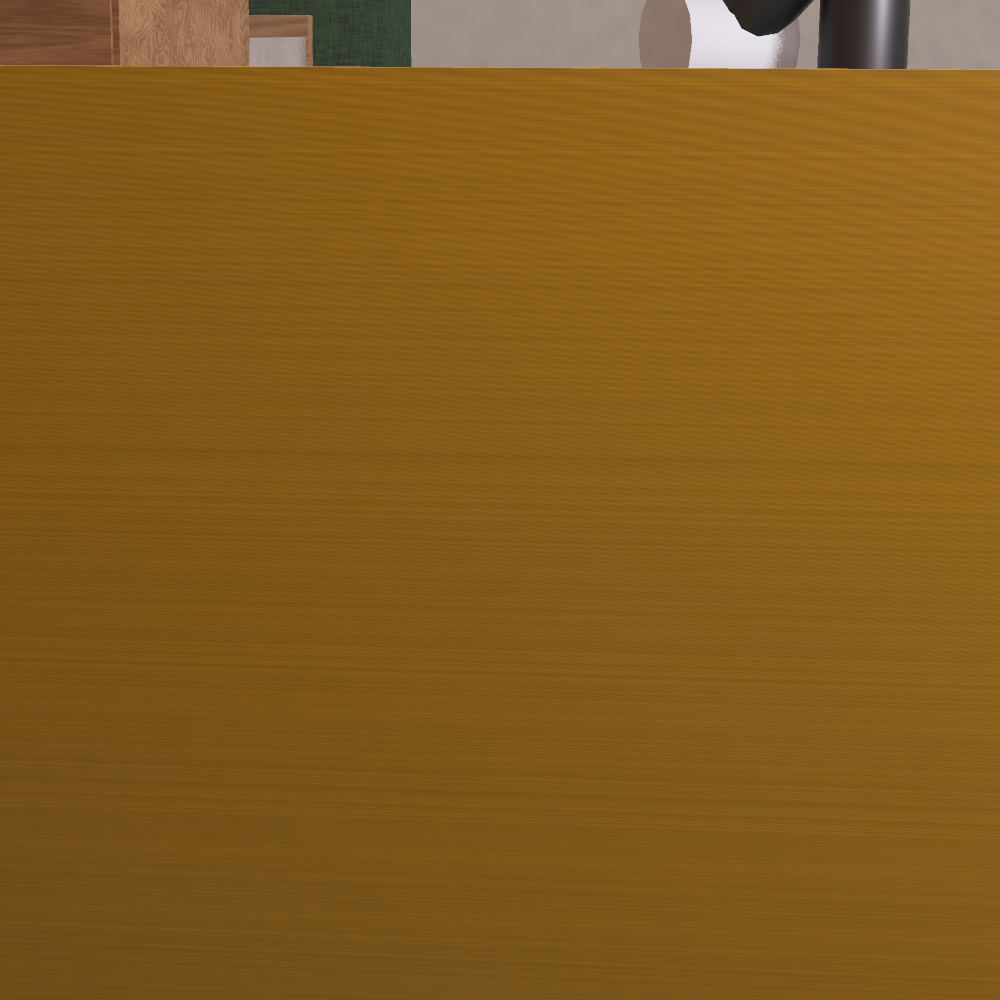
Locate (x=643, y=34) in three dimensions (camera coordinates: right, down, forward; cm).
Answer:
(12.3, -39.9, 208.8)

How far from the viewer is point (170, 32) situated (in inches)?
74.78

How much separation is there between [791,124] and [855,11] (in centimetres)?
67.3

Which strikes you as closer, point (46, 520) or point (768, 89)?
point (768, 89)

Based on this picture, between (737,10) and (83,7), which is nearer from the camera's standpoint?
(83,7)

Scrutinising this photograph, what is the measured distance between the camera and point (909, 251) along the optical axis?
1359 millimetres

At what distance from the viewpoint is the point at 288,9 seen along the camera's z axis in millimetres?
3012

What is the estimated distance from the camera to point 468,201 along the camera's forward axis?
1.379 metres

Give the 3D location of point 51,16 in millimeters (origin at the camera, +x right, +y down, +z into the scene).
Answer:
(-335, -361, 1818)

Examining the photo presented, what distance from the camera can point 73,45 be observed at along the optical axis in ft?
5.964

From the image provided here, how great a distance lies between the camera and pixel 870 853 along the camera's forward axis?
4.686 ft

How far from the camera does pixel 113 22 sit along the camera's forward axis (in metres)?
1.810

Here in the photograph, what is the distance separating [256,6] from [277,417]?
170.6 centimetres

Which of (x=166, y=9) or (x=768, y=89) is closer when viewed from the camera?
(x=768, y=89)

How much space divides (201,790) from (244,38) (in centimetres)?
81.1

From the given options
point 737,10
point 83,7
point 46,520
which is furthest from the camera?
point 737,10

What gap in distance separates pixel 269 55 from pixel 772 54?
1.461 feet

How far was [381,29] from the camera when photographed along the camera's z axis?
3005 millimetres

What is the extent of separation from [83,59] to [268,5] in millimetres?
1229

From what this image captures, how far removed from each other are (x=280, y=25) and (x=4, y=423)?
90.5 cm

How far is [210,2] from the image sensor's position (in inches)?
77.66

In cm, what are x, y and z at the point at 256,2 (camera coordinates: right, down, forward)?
(-30.1, -61.5, 301.4)

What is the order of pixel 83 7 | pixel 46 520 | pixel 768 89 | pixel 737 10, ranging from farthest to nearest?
pixel 737 10
pixel 83 7
pixel 46 520
pixel 768 89
